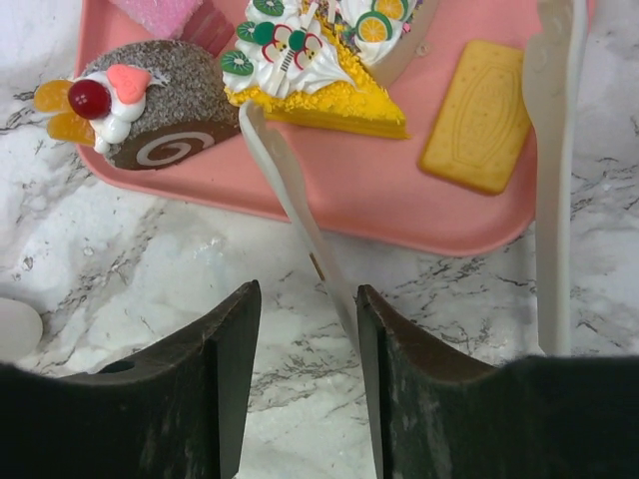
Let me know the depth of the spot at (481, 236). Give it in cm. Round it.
About 16 cm.
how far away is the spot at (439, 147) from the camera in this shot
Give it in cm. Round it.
About 16 cm.
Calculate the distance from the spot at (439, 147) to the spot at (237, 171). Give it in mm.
About 93 mm.
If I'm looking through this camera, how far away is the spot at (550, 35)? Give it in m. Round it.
About 0.13 m.
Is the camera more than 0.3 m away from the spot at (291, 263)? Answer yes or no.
No.
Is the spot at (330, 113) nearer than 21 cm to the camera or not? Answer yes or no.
Yes.
